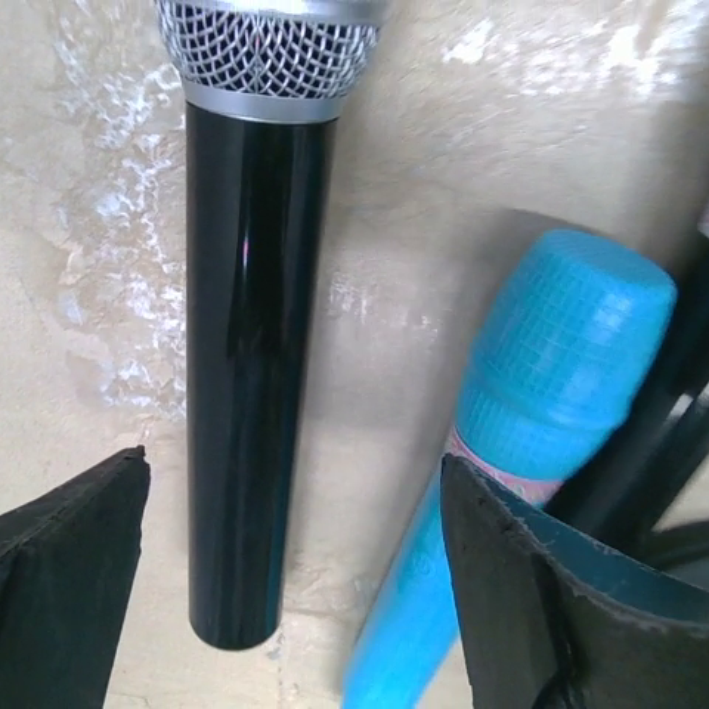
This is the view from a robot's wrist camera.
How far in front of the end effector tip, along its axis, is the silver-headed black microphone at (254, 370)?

27 mm

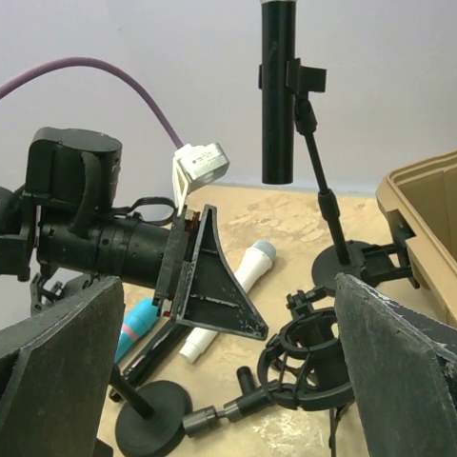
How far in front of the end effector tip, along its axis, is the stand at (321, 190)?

332 mm

